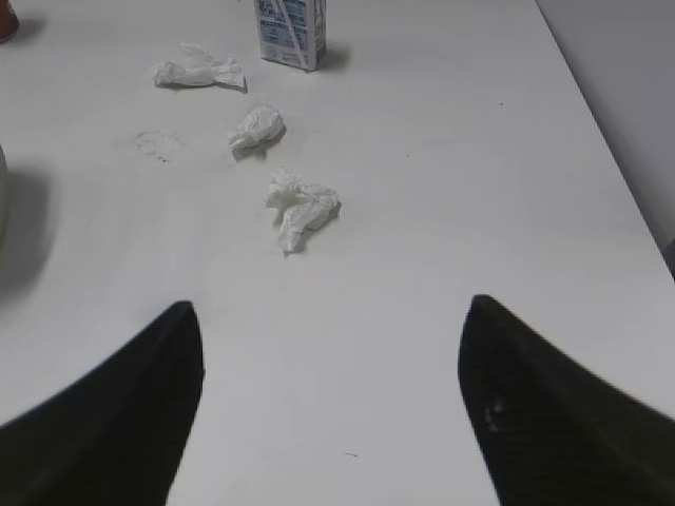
1. Please verify whether the lens is less than 0.031 m from the point at <113, 428>.
no
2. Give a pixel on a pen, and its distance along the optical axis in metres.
not visible
3. Can you see a white-and-blue drink carton?
yes
